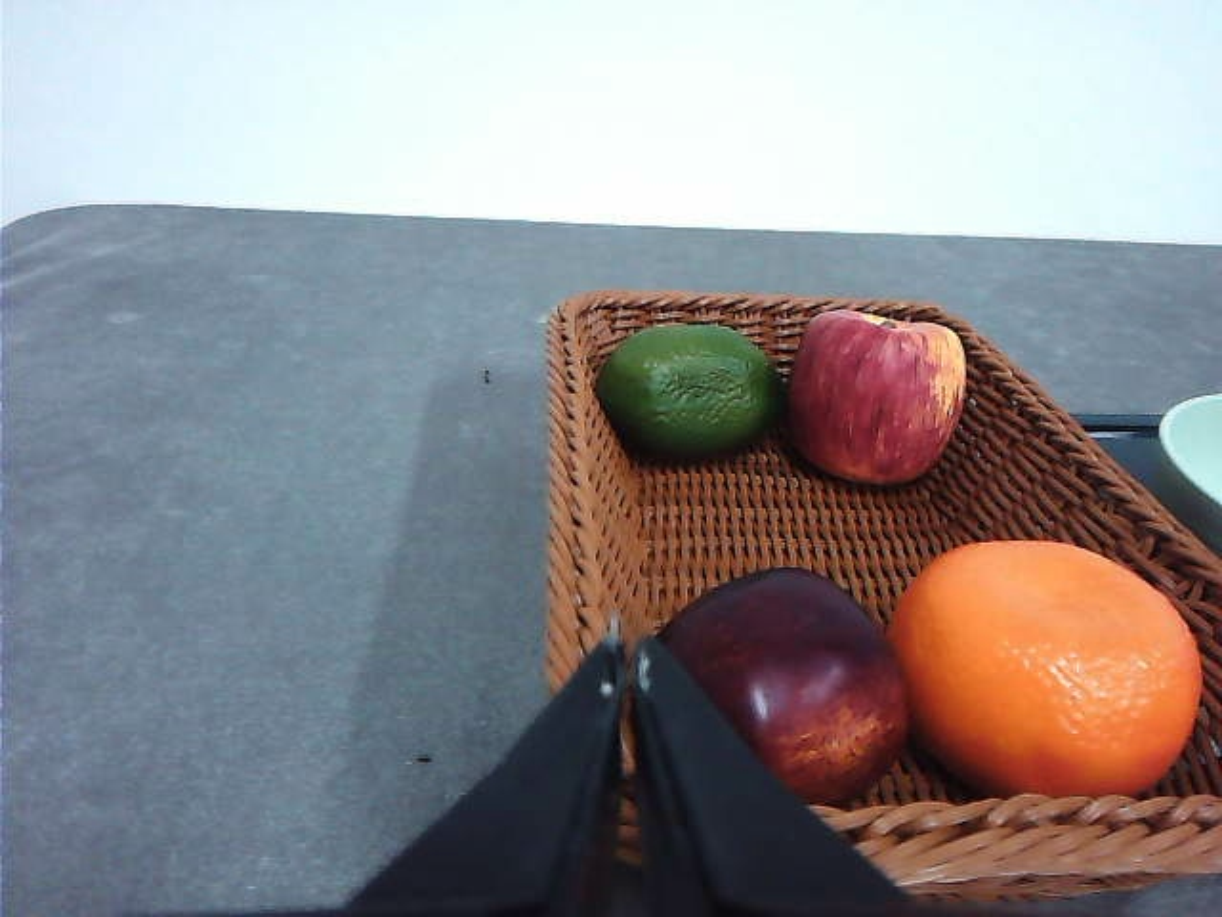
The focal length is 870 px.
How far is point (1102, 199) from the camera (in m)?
0.752
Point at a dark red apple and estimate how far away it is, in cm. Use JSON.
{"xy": [778, 644], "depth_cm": 20.7}
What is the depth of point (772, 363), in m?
0.380
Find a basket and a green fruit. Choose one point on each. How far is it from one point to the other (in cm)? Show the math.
Basket: at (646, 533), depth ≈ 33.7 cm
Green fruit: at (684, 390), depth ≈ 35.4 cm
Gap in the image plane ≈ 5.9 cm
Depth gap = 35.4 - 33.7 = 1.7 cm
Distance = √(gap in the image plane² + depth gap²) = √(5.9² + 1.7²) = 6.1 cm
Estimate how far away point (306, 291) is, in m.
0.558
